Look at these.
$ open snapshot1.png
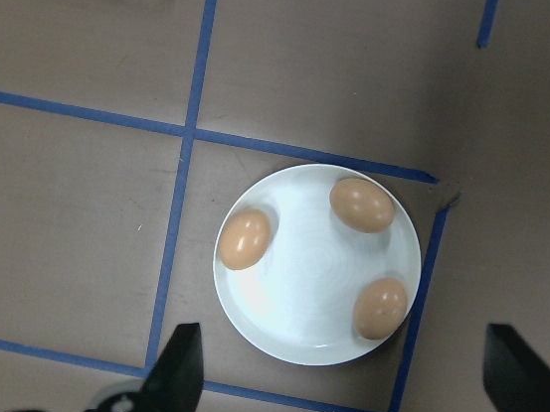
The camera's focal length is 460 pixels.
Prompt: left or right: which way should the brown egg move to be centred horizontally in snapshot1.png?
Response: left

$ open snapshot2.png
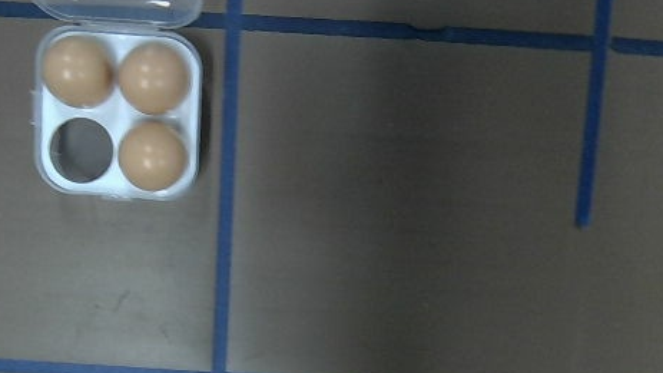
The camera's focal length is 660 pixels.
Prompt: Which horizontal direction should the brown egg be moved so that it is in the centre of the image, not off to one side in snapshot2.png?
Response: right

